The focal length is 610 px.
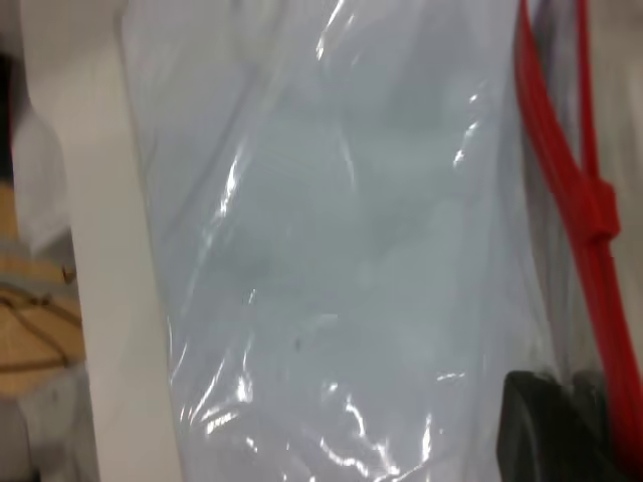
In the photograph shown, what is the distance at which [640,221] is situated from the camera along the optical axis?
7.53 inches

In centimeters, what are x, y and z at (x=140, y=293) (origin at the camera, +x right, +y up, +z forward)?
(-9.1, -2.5, 31.7)

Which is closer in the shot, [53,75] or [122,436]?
[122,436]

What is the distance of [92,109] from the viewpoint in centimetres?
36.8

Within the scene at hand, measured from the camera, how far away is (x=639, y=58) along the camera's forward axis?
20.0 cm

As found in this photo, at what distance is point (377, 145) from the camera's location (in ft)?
0.814

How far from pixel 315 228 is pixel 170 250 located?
8.8 cm

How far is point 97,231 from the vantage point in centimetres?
34.6

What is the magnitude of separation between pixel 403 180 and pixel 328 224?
0.124ft

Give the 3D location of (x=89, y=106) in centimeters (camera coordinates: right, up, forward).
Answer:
(-13.6, 8.4, 37.0)

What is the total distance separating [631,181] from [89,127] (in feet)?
0.969

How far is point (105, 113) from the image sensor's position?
0.360 meters

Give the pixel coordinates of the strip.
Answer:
(563,172)

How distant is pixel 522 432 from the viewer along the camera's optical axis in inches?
3.98

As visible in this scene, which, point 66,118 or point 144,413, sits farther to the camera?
point 66,118

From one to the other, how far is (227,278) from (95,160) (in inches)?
5.20

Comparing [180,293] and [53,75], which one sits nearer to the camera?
[180,293]

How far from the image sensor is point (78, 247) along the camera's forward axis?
35.4 cm
